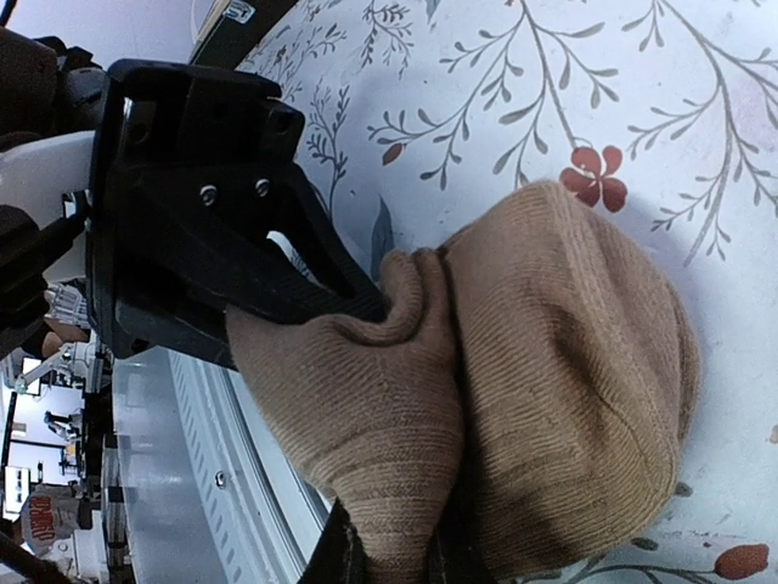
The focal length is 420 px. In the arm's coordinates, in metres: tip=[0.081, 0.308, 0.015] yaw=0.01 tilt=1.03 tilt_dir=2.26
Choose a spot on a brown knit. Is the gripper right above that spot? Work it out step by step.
Brown knit: at (358, 400)
Spot straight below the gripper: (430, 493)
Offset right in the picture: about 0.014 m (measured in the arm's xy plane; from this camera angle, the point appears left of the landing spot)
Offset up in the picture: about 0.026 m
Picture right, in the arm's axes = (cos(yaw), sin(yaw)) = (cos(0.01), sin(0.01)) = (1.000, 0.010)
Picture up, in the arm's axes = (-sin(yaw), cos(yaw)) = (-0.010, 1.000)
Move = offset right * picture right + offset up * picture up = 0.014 * (1.000, 0.010) + 0.026 * (-0.010, 1.000) = (0.014, 0.026) m
Target = tip + move = (0.081, 0.308) + (0.014, 0.026) = (0.095, 0.334) m
Length of the move = sqrt(0.014^2 + 0.026^2) = 0.030 m
Lined up (within 0.02 m)? 0.030 >= 0.02, so no
